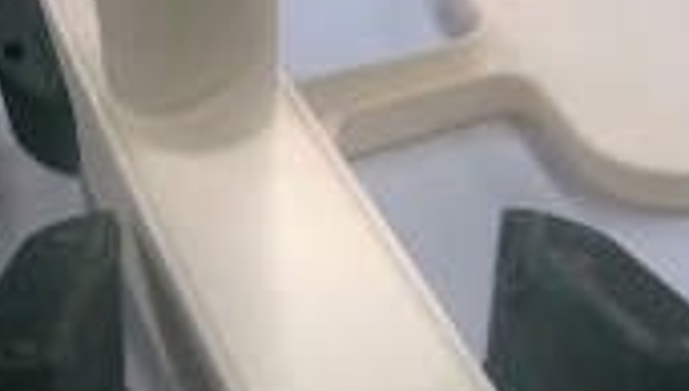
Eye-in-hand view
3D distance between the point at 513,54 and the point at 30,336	305 mm.
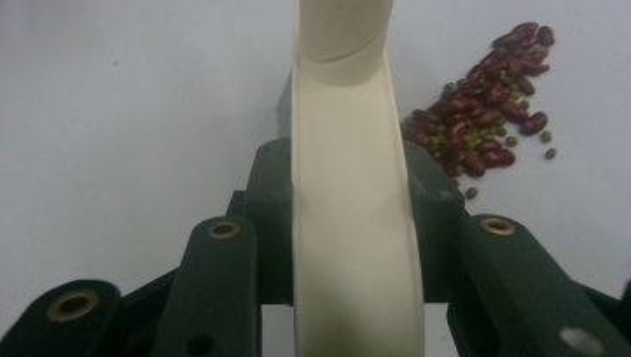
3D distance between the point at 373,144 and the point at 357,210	17 mm.
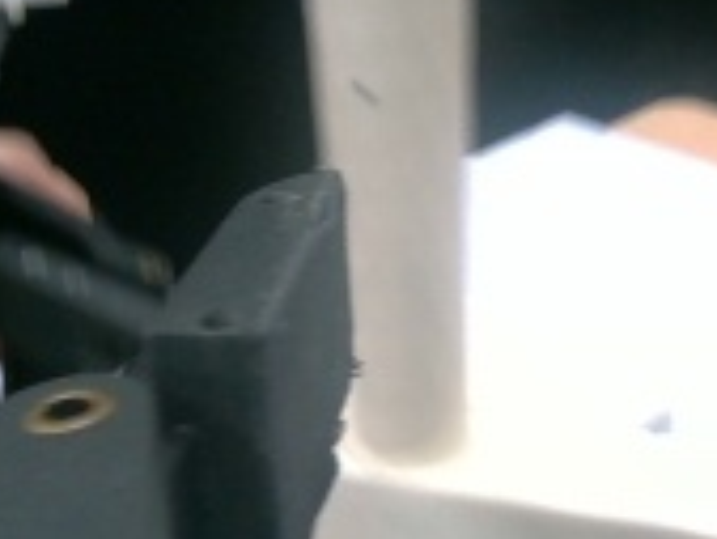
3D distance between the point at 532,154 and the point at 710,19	962 mm.
